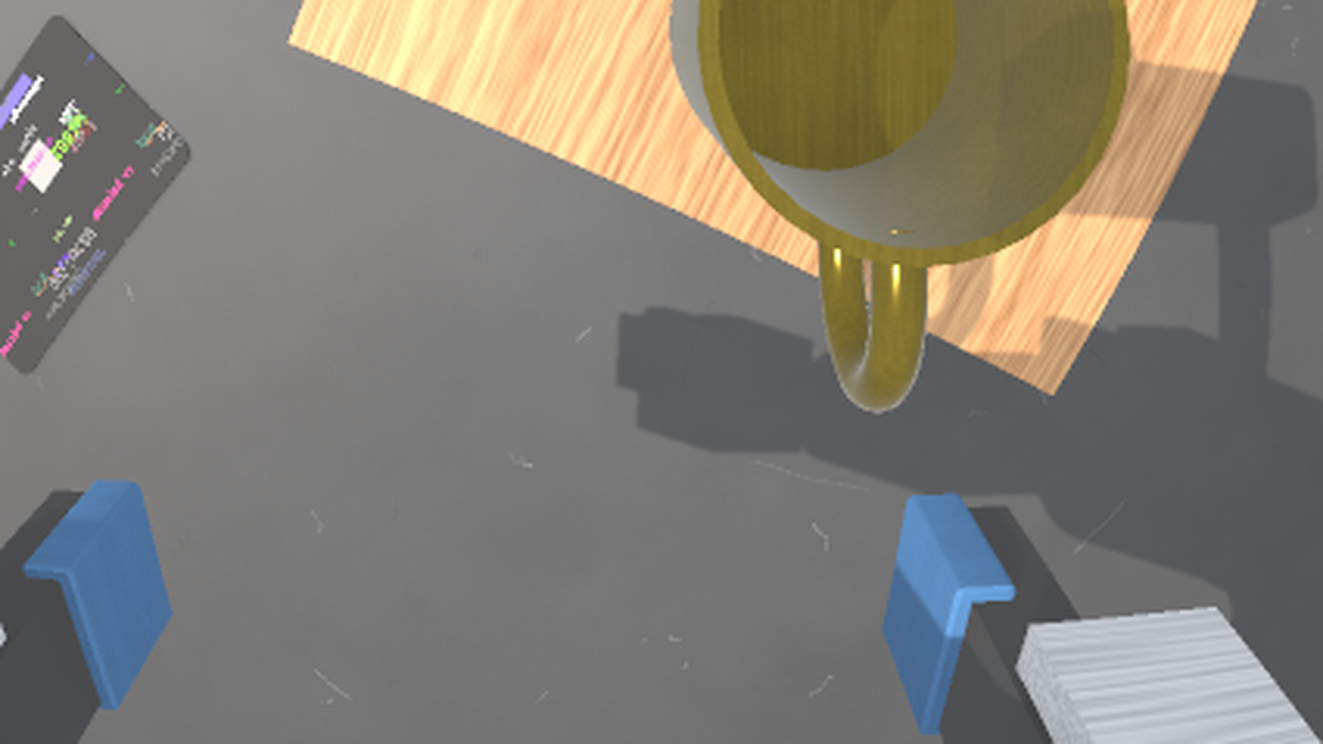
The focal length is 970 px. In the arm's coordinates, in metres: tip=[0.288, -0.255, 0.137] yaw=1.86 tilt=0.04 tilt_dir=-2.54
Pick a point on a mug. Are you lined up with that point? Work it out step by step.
Mug: at (904, 63)
Where the gripper would land: (568, 278)
Offset right in the image ≈ 0.075 m
Offset up in the image ≈ 0.054 m
Image right, in the arm's axes = (cos(yaw), sin(yaw)) = (cos(1.86), sin(1.86)) = (-0.285, 0.958)
Image up, in the arm's axes = (-sin(yaw), cos(yaw)) = (-0.958, -0.285)
Move = offset right × image right + offset up × image up = 0.075 × (-0.285, 0.958) + 0.054 × (-0.958, -0.285) = (-0.073, 0.056) m
Goal = tip + move = (0.288, -0.255) + (-0.073, 0.056) = (0.215, -0.199) m
Length of the move = √((-0.073)² + 0.056²) = 0.092 m
Lined up (within 0.02 m)? 0.092 ≥ 0.02, so no
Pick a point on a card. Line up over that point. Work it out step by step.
Card: at (45, 194)
Where the gripper would land: (568, 278)
Offset right in the image ≈ -0.137 m
Offset up in the image ≈ 0.023 m
Image right, in the arm's axes = (cos(yaw), sin(yaw)) = (cos(1.86), sin(1.86)) = (-0.285, 0.958)
Image up, in the arm's axes = (-sin(yaw), cos(yaw)) = (-0.958, -0.285)
Move = offset right × image right + offset up × image up = -0.137 × (-0.285, 0.958) + 0.023 × (-0.958, -0.285) = (0.017, -0.138) m
Goal = tip + move = (0.288, -0.255) + (0.017, -0.138) = (0.305, -0.393) m
Length of the move = √(0.017² + (-0.138)²) = 0.139 m
Already lined up (within 0.02 m)? 0.139 ≥ 0.02, so no
